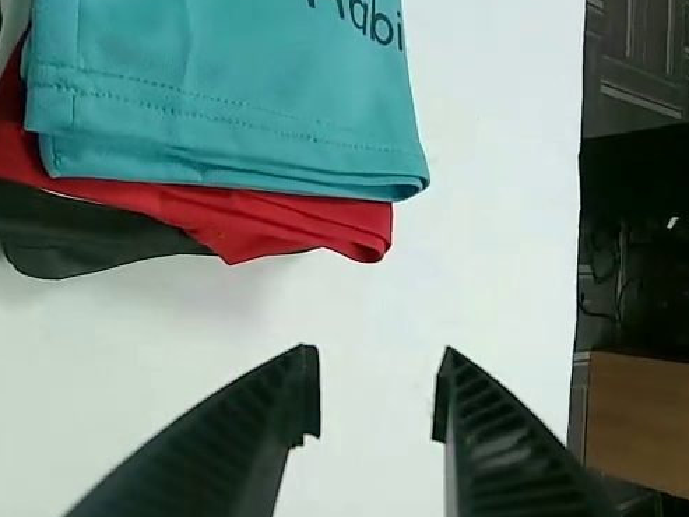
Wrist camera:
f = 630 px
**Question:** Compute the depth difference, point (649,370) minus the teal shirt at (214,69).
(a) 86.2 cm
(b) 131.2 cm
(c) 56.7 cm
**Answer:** (b)

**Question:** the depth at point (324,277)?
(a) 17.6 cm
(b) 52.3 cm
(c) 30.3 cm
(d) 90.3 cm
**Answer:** (c)

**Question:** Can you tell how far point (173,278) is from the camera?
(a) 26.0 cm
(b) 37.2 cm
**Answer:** (a)

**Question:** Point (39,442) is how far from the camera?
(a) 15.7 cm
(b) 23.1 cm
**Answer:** (b)

